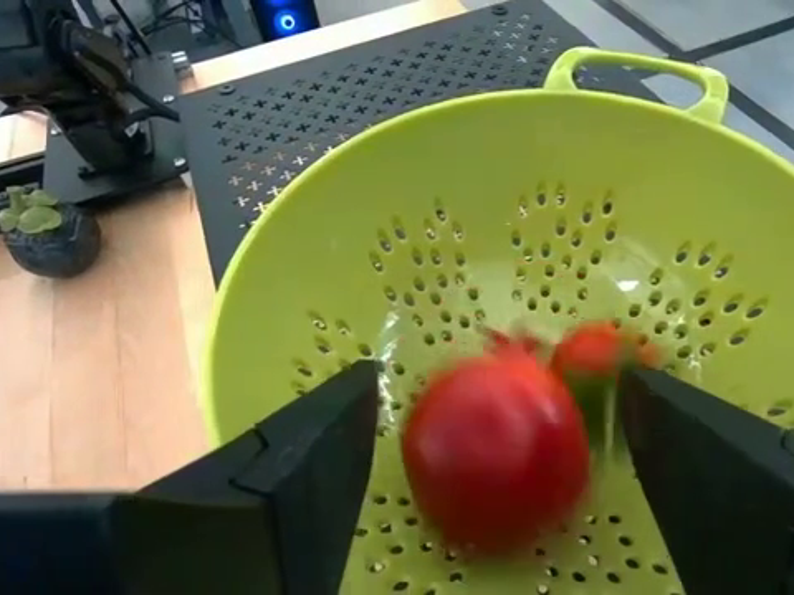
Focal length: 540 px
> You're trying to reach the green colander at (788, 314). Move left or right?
right
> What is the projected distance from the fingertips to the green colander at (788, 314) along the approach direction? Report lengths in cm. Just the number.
3.1
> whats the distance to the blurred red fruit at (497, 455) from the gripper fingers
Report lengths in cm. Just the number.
1.8
